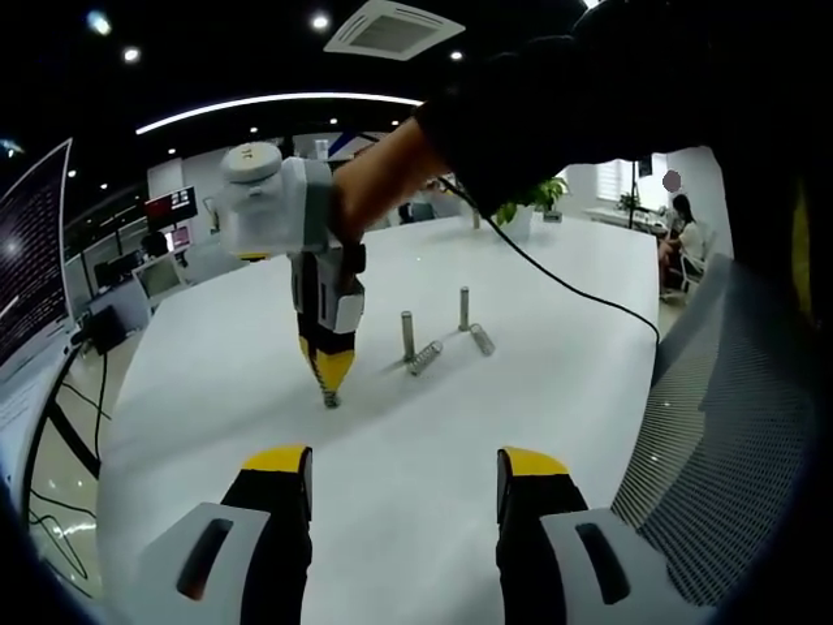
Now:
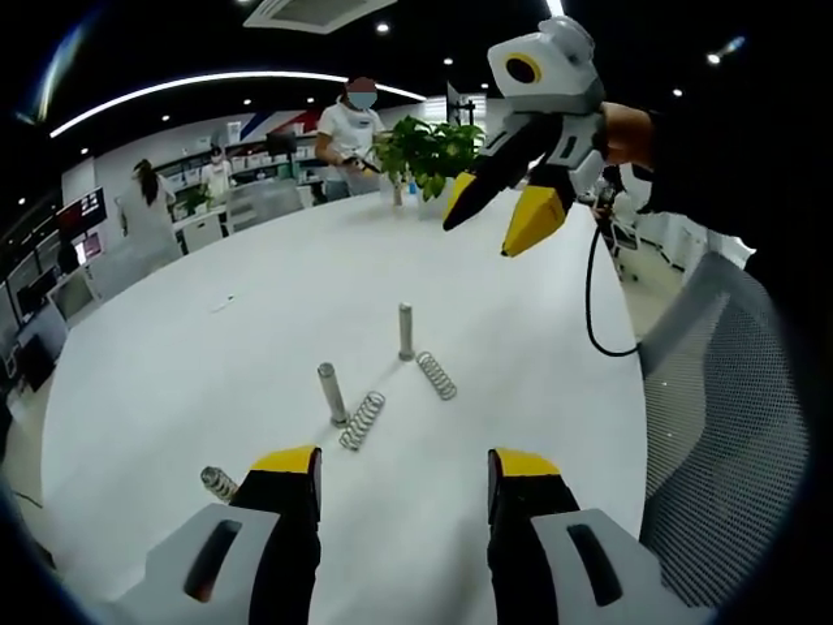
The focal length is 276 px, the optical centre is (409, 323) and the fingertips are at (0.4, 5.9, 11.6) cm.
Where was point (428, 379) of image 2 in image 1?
[476, 341]
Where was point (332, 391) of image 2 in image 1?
[408, 333]
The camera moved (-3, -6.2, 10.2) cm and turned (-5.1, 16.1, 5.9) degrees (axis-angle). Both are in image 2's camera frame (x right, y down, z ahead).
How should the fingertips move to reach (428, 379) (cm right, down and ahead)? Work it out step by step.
Same point in image 1: (476, 341)
Lens distortion: small
Without the rotation = (476, 341) rotated by (5.1, -16.1, -5.9) degrees = (397, 313)
Parallax in y = 313 − 379 = -66 px
Pixels from centre = 313 − 323 = -10 px
Depth = (focal length × move down − pixels from centre × move ahead) / parallax = (276 × (-6.2) − (-10) × 10.2) / (-66) = (-1711.2 − (-102)) / (-66) = -1609.2 / (-66) = 24.4 cm
Right of the camera = (x − centre x) × depth / focal length = (428 − 409) × 24.4 / 276 = 1.7 cm
Down from the camera = (y − centre y) × depth / focal length = (379 − 323) × 24.4 / 276 = 5.0 cm
From the fingertips = (right, down, depth) − fingertips = (1.7, 5.0, 24.4) − (0.4, 5.9, 11.6) = (1.3, -0.9, 12.8) cm
If I closed now, would that point be between the fingertips? no
